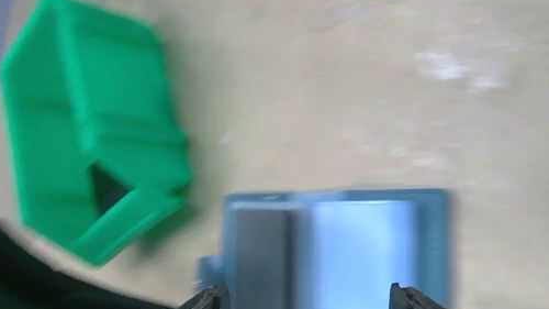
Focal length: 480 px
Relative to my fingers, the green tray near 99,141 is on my left.
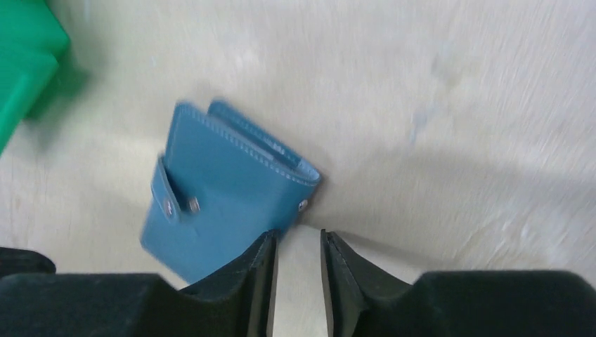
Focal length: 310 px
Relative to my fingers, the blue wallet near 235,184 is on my left.
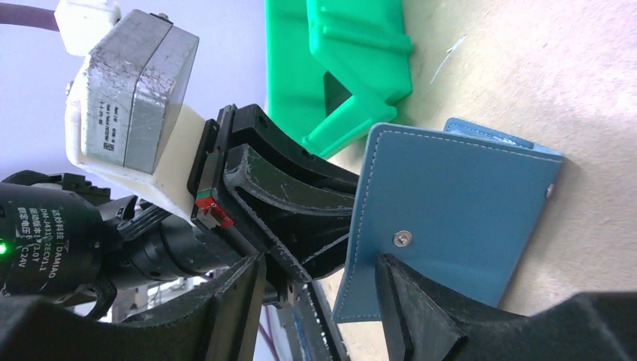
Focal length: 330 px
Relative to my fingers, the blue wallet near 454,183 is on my right.
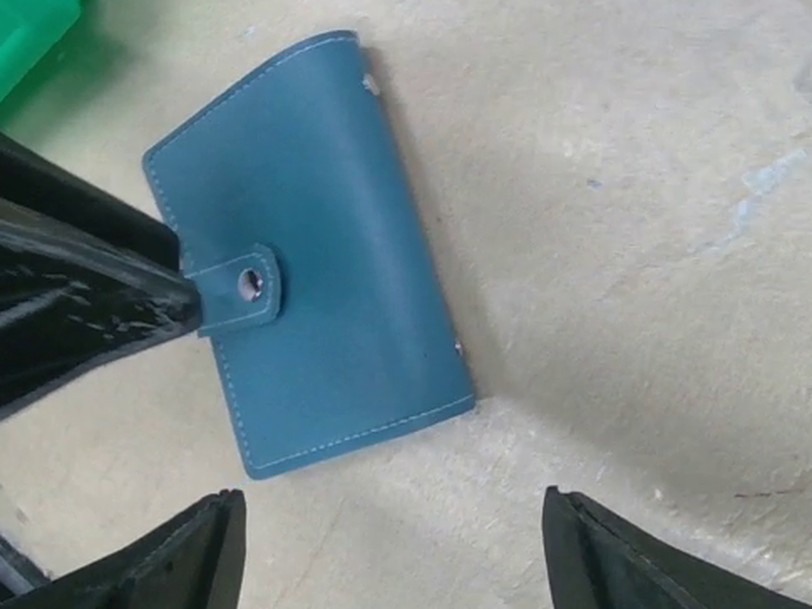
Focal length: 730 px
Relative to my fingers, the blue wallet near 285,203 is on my left.
